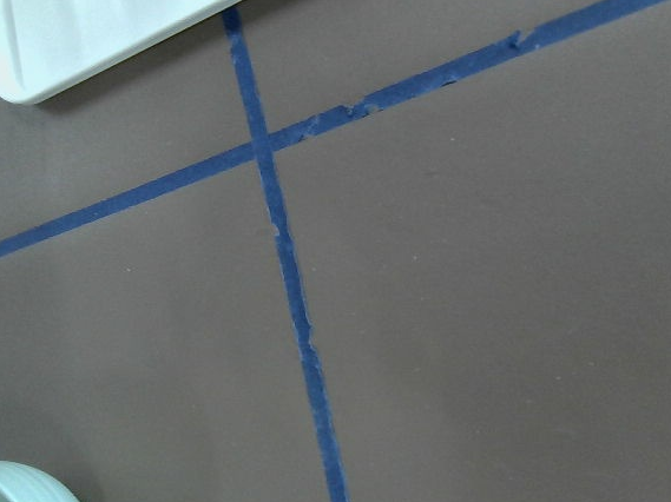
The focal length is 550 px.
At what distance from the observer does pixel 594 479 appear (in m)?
0.222

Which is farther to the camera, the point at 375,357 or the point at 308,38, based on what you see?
the point at 308,38

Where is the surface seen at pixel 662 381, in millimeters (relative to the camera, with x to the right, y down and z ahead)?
(130, 52, 215)

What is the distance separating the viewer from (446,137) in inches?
9.89

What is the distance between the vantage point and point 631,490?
217mm

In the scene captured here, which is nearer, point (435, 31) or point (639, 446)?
point (639, 446)

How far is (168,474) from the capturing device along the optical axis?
297mm

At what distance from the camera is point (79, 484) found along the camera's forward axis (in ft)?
1.046

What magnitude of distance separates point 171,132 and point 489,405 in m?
0.220

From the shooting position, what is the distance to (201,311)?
11.60 inches

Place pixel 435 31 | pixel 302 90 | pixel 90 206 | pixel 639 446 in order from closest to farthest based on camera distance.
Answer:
pixel 639 446 < pixel 435 31 < pixel 302 90 < pixel 90 206

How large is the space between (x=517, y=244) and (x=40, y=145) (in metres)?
0.292

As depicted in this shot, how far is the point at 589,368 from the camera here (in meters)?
0.225

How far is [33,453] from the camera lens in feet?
1.093

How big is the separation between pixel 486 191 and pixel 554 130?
1.49 inches

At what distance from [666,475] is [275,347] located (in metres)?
0.179

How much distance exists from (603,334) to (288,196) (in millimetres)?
158

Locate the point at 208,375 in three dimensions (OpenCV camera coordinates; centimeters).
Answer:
(-6.8, 6.7, 29.1)

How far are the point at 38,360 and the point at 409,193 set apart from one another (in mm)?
251

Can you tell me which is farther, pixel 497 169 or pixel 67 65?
pixel 67 65

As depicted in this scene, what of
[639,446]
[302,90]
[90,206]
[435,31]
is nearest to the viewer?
[639,446]

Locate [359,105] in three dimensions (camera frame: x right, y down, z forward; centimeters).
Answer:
(1.2, -7.1, 26.8)

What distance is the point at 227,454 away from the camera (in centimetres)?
28.4
